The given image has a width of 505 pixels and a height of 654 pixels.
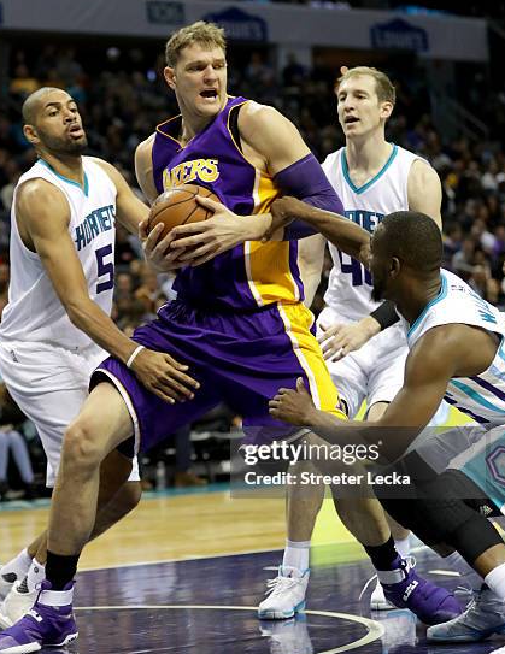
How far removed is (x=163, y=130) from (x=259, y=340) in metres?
0.99

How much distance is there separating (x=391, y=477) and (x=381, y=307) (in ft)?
3.82

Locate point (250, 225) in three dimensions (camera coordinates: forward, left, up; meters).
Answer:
(4.64, 0.01, 0.36)

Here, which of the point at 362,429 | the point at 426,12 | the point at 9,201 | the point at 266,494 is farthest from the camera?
the point at 426,12

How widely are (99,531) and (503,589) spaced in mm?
1745

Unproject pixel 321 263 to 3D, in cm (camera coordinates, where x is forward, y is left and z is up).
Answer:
(608, -32, 30)

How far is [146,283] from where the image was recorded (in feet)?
42.7

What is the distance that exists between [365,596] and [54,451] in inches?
57.8

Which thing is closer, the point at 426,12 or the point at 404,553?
the point at 404,553

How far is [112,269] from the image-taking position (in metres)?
5.50

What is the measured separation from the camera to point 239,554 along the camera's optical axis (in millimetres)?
7246

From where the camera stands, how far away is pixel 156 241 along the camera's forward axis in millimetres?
4611

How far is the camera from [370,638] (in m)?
4.70

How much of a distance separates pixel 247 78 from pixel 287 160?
1642 centimetres

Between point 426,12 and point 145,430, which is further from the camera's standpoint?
point 426,12

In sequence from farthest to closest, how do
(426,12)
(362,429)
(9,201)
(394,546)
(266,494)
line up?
(426,12) → (9,201) → (266,494) → (394,546) → (362,429)

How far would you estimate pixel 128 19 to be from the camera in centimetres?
2032

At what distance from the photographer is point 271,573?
6.38 m

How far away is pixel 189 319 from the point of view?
4.79 m

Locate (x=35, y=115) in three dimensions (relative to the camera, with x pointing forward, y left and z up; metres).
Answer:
(5.42, 0.89, 0.87)

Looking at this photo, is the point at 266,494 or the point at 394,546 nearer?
the point at 394,546

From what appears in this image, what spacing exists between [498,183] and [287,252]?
15871 mm

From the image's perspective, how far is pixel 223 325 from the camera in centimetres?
475
